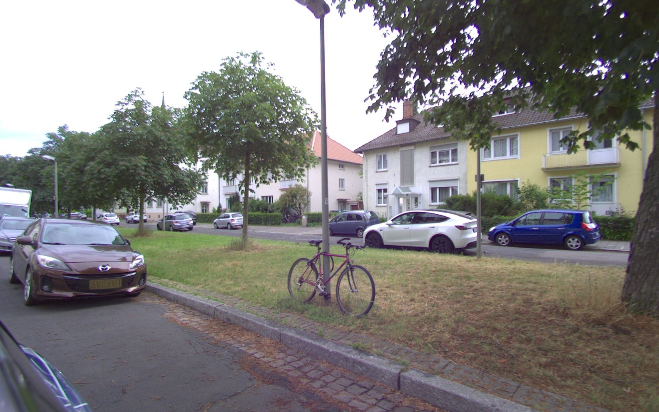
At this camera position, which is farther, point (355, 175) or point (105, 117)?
point (355, 175)

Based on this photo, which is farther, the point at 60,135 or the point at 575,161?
the point at 60,135

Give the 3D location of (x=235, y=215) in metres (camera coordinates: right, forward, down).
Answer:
(-8.05, 31.24, 0.95)

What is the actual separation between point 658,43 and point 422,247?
9.06 m

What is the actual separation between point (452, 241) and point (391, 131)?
20552 mm

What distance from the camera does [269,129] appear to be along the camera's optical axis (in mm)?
11100

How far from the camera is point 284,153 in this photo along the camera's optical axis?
13327mm

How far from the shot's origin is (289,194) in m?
34.3

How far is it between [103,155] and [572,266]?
19.1 metres

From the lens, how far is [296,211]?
35058 mm

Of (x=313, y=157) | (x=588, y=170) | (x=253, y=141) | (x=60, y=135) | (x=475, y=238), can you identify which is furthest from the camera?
(x=60, y=135)

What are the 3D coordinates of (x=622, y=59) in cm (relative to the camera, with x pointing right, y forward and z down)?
(255, 293, -120)

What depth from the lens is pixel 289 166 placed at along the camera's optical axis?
45.5 ft

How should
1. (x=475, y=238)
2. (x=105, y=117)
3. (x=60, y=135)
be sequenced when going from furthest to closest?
(x=60, y=135) > (x=105, y=117) > (x=475, y=238)

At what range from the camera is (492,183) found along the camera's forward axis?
2376cm

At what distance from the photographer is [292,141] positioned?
38.2 ft

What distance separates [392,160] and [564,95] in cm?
2329

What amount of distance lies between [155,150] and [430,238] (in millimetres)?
14031

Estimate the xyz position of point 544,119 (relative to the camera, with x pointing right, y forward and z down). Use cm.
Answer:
(1370, 2134, -513)

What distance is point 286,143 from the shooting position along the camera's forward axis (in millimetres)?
12100

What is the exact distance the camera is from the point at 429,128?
2772 cm

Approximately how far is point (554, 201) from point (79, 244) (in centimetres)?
2007

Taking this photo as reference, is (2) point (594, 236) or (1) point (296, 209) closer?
(2) point (594, 236)
